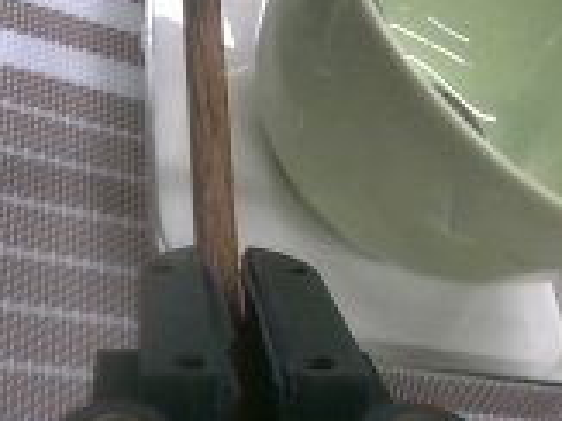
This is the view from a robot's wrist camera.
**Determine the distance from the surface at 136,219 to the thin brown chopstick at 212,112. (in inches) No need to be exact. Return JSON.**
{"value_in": 3}

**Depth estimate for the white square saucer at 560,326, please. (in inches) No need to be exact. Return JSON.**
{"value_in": 9}

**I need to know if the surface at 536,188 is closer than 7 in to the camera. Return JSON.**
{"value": true}

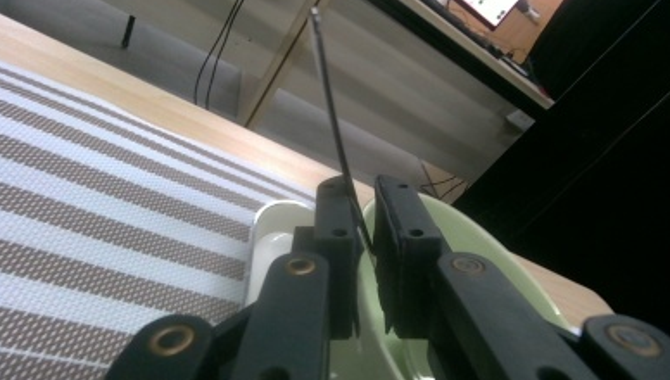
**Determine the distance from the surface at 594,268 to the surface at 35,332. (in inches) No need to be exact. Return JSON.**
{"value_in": 54}

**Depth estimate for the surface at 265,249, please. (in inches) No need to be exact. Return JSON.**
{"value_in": 7}

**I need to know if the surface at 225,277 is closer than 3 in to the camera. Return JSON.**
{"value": false}

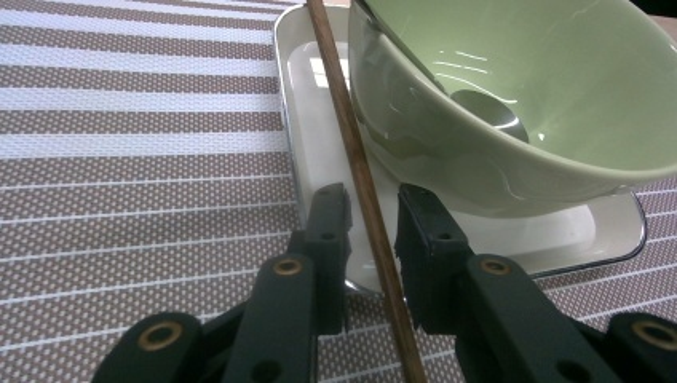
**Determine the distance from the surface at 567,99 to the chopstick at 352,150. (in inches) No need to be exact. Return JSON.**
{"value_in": 4}

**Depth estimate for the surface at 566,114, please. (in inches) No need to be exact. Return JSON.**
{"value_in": 6}

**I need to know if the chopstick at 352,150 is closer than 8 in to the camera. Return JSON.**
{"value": true}

